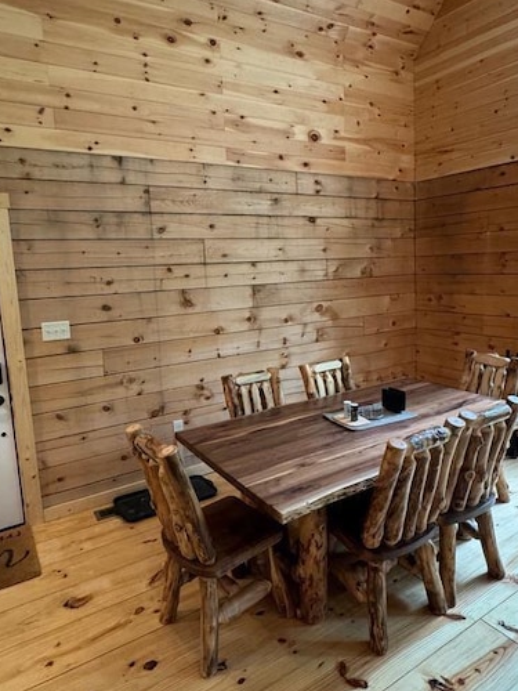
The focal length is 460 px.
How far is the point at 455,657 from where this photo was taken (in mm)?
1877

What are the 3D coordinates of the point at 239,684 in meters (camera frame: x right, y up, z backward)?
(-0.07, -1.29, -1.83)

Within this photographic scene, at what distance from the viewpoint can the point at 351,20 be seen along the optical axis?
143 inches

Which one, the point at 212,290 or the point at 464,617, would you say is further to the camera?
the point at 212,290

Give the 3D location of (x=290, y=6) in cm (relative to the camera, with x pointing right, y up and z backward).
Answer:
(24, 251, -332)

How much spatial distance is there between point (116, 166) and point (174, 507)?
2.30m

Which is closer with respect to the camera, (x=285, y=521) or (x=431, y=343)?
(x=285, y=521)

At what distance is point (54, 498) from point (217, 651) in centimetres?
170

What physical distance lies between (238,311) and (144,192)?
1.12 meters

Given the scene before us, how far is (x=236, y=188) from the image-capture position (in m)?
3.54

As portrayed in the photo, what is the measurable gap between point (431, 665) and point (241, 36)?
392 centimetres

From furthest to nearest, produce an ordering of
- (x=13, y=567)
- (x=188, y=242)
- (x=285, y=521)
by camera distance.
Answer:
(x=188, y=242)
(x=13, y=567)
(x=285, y=521)

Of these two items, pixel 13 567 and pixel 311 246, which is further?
pixel 311 246

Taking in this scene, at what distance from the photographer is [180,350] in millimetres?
3469

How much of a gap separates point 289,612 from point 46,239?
2499 millimetres

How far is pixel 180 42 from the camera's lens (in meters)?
3.13

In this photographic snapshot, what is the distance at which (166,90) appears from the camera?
10.3 ft

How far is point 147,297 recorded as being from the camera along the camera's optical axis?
3.29 metres

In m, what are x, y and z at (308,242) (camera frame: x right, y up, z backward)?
(0.44, 0.90, -3.95)

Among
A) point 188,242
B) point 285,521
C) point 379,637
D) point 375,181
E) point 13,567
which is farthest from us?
point 375,181

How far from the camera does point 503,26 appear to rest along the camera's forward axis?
11.5 ft

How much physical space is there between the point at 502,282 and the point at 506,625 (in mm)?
2685

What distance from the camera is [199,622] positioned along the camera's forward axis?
2.20m
